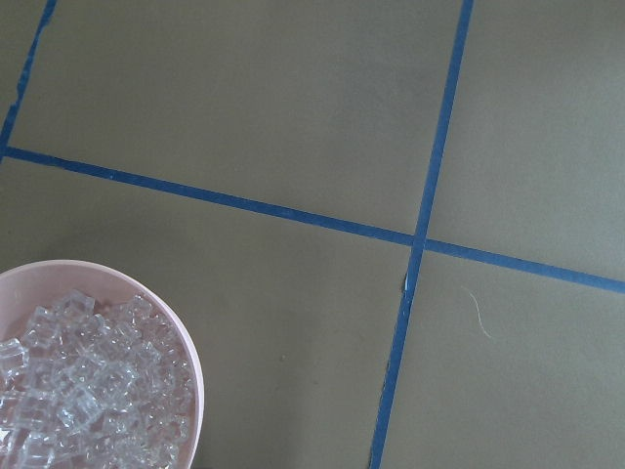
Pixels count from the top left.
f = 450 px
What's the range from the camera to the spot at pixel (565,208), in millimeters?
404 millimeters
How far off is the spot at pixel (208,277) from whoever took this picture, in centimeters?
40.4 centimeters
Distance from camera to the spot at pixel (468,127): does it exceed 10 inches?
Yep
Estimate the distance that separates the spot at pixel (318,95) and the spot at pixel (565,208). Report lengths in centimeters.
24.7 centimeters
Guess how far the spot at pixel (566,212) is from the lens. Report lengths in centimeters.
40.3 centimeters
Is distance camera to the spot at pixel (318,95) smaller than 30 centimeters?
Nope
